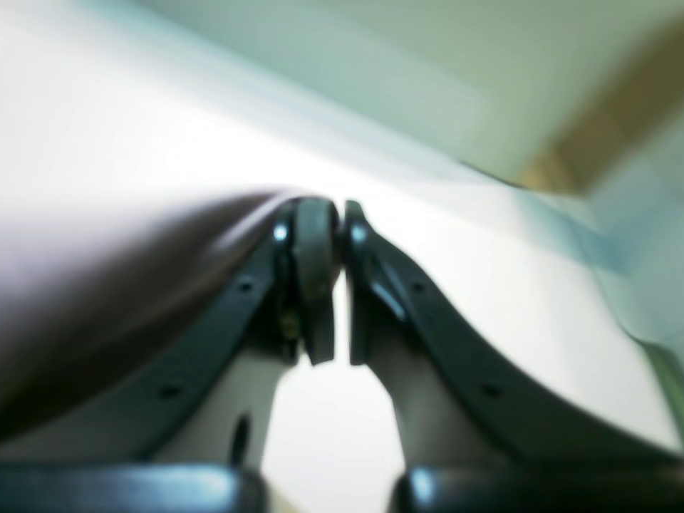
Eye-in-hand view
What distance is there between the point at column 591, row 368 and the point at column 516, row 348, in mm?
Roughly 97 millimetres
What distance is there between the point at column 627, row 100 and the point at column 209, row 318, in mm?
Roughly 755 millimetres
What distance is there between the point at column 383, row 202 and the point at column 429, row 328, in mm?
Roughly 395 millimetres
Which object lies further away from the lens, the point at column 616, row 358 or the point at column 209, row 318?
The point at column 616, row 358
